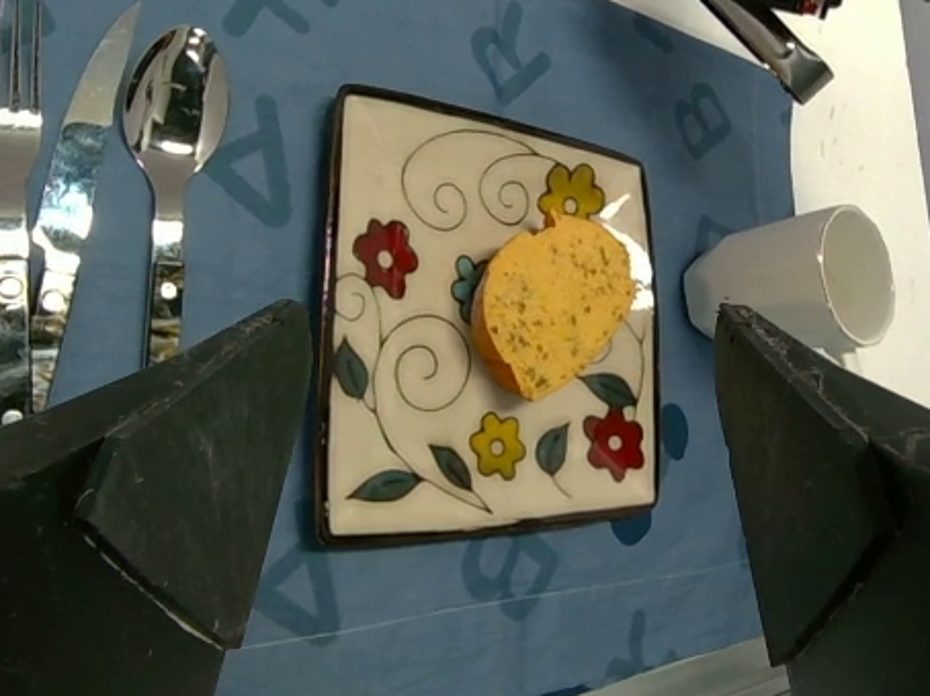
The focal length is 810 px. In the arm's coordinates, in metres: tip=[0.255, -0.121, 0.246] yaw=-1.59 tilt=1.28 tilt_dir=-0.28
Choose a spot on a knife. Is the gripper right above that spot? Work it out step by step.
Knife: pixel (64, 222)
Spot straight below the gripper: (143, 398)
Error right in the image ≈ -0.039 m
Error up in the image ≈ 0.064 m
Image right, in the arm's axes = (cos(yaw), sin(yaw)) = (cos(-1.59), sin(-1.59)) = (-0.019, -1.000)
Image up, in the arm's axes = (-sin(yaw), cos(yaw)) = (1.000, -0.019)
Move = error right · image right + error up · image up = -0.039 · (-0.019, -1.000) + 0.064 · (1.000, -0.019) = (0.065, 0.038) m
Target = tip + move = (0.255, -0.121) + (0.065, 0.038) = (0.320, -0.083) m
Distance to move = √(0.065² + 0.038²) = 0.075 m
Lined up (within 0.02 m)? 0.075 ≥ 0.02, so no
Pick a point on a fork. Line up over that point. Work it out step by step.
Fork: pixel (5, 121)
Spot straight below the gripper: (143, 398)
Error right in the image ≈ -0.065 m
Error up in the image ≈ 0.099 m
Image right, in the arm's axes = (cos(yaw), sin(yaw)) = (cos(-1.59), sin(-1.59)) = (-0.019, -1.000)
Image up, in the arm's axes = (-sin(yaw), cos(yaw)) = (1.000, -0.019)
Move = error right · image right + error up · image up = -0.065 · (-0.019, -1.000) + 0.099 · (1.000, -0.019) = (0.100, 0.063) m
Target = tip + move = (0.255, -0.121) + (0.100, 0.063) = (0.355, -0.058) m
Distance to move = √(0.100² + 0.063²) = 0.118 m
Lined up before the move (within 0.02 m)? 0.118 ≥ 0.02, so no
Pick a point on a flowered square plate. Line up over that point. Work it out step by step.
Flowered square plate: pixel (433, 453)
Spot straight below the gripper: (143, 398)
Error right in the image ≈ 0.131 m
Error up in the image ≈ -0.017 m
Image right, in the arm's axes = (cos(yaw), sin(yaw)) = (cos(-1.59), sin(-1.59)) = (-0.019, -1.000)
Image up, in the arm's axes = (-sin(yaw), cos(yaw)) = (1.000, -0.019)
Move = error right · image right + error up · image up = 0.131 · (-0.019, -1.000) + (-0.017) · (1.000, -0.019) = (-0.019, -0.131) m
Target = tip + move = (0.255, -0.121) + (-0.019, -0.131) = (0.236, -0.252) m
Distance to move = √((-0.019)² + (-0.131)²) = 0.132 m
Lined up before the move (within 0.02 m)? 0.132 ≥ 0.02, so no
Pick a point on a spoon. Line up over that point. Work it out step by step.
Spoon: pixel (177, 99)
Spot straight below the gripper: (143, 398)
Error right in the image ≈ -0.008 m, after correcting for the viewing angle (in raw pixels, the point is right of the landing spot)
Error up in the image ≈ 0.121 m
Image right, in the arm's axes = (cos(yaw), sin(yaw)) = (cos(-1.59), sin(-1.59)) = (-0.019, -1.000)
Image up, in the arm's axes = (-sin(yaw), cos(yaw)) = (1.000, -0.019)
Move = error right · image right + error up · image up = -0.008 · (-0.019, -1.000) + 0.121 · (1.000, -0.019) = (0.121, 0.006) m
Target = tip + move = (0.255, -0.121) + (0.121, 0.006) = (0.376, -0.115) m
Distance to move = √(0.121² + 0.006²) = 0.121 m
Lined up before the move (within 0.02 m)? 0.121 ≥ 0.02, so no
